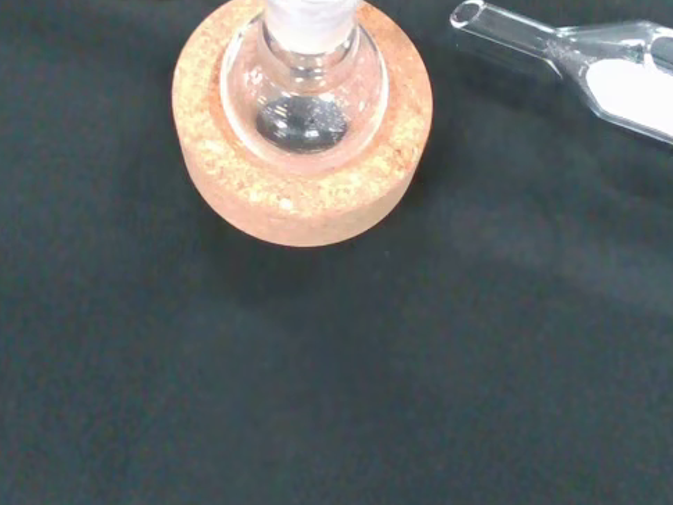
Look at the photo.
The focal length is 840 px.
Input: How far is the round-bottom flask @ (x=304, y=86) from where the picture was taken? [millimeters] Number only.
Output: 242
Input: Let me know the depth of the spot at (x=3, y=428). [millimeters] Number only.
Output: 249
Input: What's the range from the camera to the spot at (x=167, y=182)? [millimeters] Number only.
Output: 277
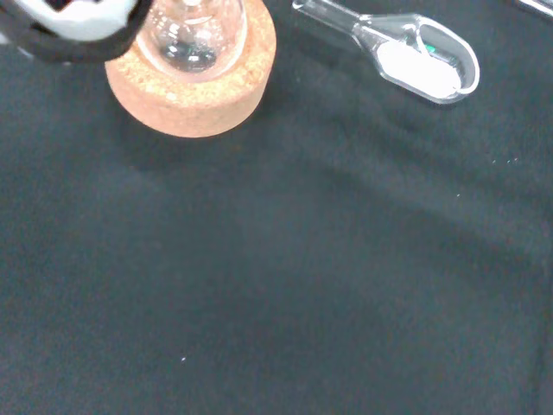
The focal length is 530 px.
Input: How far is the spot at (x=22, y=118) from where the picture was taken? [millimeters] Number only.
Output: 239
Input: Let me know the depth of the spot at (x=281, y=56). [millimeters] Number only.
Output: 283
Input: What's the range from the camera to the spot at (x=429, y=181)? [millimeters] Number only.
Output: 276
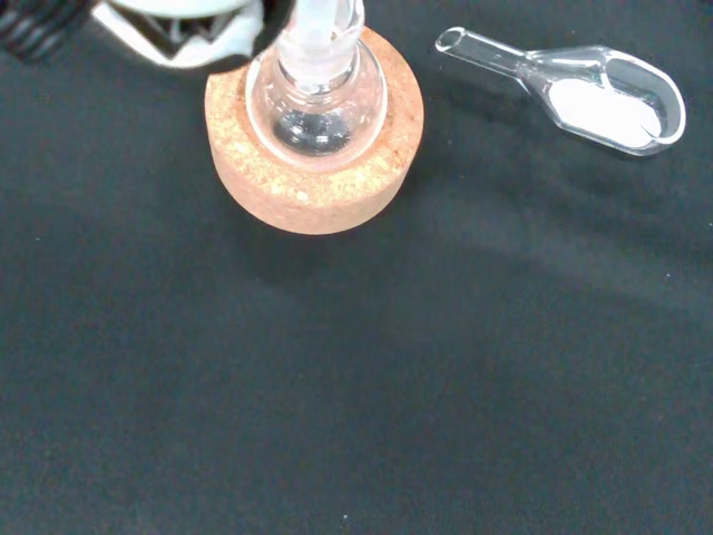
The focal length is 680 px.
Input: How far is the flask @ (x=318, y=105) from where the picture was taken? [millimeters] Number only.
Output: 235
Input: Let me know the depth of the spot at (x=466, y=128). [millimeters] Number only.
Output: 286
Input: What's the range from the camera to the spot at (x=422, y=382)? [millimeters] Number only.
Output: 251
